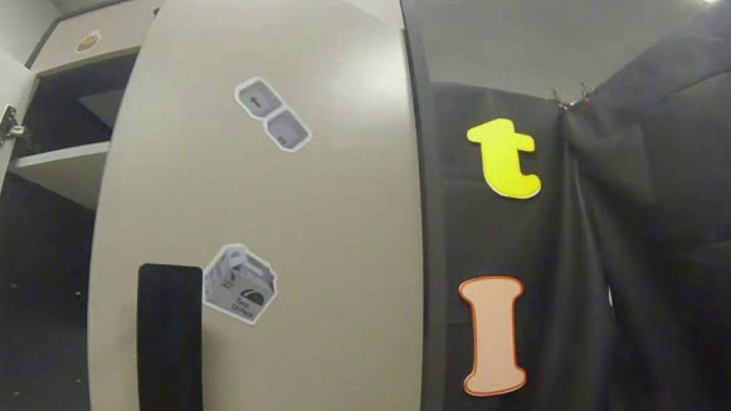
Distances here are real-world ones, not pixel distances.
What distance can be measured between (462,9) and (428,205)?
1.44 m

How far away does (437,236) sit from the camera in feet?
1.17

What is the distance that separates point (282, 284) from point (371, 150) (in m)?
0.16

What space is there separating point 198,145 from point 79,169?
0.709 feet

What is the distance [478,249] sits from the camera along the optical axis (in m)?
1.02

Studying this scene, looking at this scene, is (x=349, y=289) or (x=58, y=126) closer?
(x=349, y=289)

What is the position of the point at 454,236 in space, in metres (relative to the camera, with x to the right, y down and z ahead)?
(0.230, 0.085, 1.022)

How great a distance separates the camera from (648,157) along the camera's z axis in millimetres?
813

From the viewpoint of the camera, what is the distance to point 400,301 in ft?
1.05

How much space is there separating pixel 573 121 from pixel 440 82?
43.8 cm

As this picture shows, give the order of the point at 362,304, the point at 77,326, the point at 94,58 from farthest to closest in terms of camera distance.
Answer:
the point at 77,326 → the point at 94,58 → the point at 362,304

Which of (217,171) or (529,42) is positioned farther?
(529,42)

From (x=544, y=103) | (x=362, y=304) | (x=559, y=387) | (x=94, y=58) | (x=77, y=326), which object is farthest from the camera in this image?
(x=544, y=103)

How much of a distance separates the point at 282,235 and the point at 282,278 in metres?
0.04

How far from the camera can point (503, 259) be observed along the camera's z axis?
1.01 m

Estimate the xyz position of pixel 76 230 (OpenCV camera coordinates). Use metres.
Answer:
(-0.451, 0.016, 0.518)

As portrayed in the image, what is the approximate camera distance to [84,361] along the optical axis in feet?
1.60

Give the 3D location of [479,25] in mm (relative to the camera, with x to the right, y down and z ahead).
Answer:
(446, -820, 1379)

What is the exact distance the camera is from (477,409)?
2.809ft

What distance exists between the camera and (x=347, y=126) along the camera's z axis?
36.7 cm

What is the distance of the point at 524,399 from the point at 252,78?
0.99 metres

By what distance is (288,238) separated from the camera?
0.32m

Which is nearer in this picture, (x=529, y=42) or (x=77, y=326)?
(x=77, y=326)
